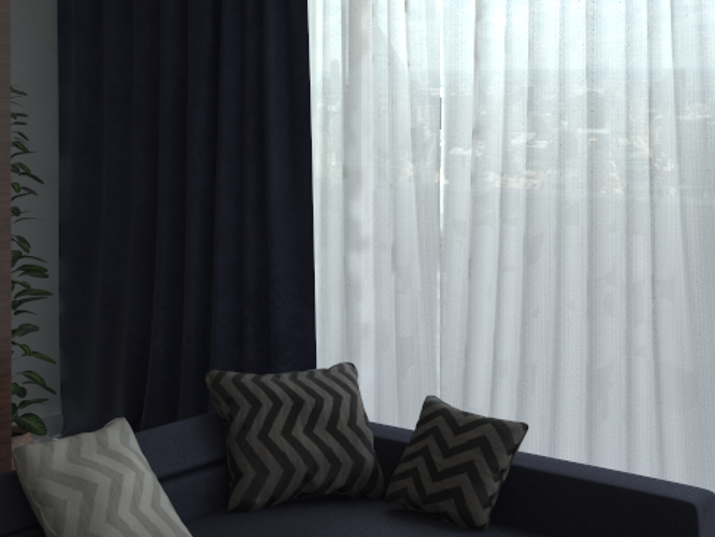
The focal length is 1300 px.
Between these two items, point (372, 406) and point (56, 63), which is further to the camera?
point (56, 63)

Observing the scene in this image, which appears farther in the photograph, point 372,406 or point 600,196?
point 372,406

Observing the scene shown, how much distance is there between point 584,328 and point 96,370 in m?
2.58

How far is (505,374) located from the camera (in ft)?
17.1

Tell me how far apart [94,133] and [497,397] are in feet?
8.00

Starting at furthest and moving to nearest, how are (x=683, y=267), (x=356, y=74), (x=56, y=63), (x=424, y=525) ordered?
1. (x=56, y=63)
2. (x=356, y=74)
3. (x=683, y=267)
4. (x=424, y=525)

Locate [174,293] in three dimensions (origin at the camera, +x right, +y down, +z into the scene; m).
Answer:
(-0.86, 0.12, 6.11)

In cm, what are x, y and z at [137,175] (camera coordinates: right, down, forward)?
(-105, -44, 612)

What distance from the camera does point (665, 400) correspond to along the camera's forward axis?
482 cm

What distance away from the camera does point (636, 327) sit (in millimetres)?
4871

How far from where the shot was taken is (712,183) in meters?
4.64

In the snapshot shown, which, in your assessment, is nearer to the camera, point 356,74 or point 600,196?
point 600,196

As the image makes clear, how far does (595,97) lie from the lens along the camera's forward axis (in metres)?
4.81

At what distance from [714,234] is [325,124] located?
1.71 meters

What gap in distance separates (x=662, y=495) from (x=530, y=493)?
0.45 m

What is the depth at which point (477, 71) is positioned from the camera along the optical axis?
505cm

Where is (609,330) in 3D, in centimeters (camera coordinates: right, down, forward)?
(92, 22, 495)

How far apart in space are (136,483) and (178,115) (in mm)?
2460

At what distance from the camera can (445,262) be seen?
17.4 feet

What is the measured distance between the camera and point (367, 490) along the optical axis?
467 cm

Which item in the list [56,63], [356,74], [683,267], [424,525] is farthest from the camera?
[56,63]

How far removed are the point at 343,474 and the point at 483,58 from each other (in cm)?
167

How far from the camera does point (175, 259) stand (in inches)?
240
